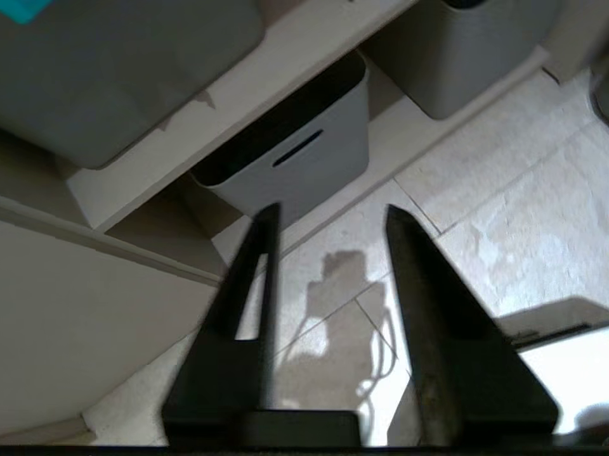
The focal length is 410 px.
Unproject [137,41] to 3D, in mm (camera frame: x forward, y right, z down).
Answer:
(330, -133, -149)

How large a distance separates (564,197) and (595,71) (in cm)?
25.8

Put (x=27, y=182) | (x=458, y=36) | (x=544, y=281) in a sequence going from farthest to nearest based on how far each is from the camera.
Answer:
(x=544, y=281) → (x=458, y=36) → (x=27, y=182)

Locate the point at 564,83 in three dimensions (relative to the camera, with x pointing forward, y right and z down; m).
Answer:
(0.803, 0.496, -0.276)

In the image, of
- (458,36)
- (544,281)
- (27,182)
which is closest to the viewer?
(27,182)

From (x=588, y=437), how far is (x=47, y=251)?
0.579m

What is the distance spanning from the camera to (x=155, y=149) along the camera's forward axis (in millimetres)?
422

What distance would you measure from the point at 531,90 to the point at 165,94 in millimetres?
722

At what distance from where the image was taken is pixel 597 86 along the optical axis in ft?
2.475

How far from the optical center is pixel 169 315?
2.183 ft

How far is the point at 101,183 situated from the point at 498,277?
2.134 ft

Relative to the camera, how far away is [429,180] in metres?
0.808

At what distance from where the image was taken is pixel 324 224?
0.804 m

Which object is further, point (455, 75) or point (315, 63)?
point (455, 75)

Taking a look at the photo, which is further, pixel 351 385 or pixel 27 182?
pixel 351 385

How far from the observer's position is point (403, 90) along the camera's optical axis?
0.811m

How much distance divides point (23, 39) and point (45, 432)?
0.719m

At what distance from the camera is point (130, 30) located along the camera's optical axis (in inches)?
12.52

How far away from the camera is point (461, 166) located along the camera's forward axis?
804 mm

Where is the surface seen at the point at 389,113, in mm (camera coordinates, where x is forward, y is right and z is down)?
(815, 162, -223)

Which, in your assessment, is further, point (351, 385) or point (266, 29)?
point (351, 385)

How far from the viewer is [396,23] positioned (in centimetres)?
64.0

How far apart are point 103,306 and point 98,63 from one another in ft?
1.002
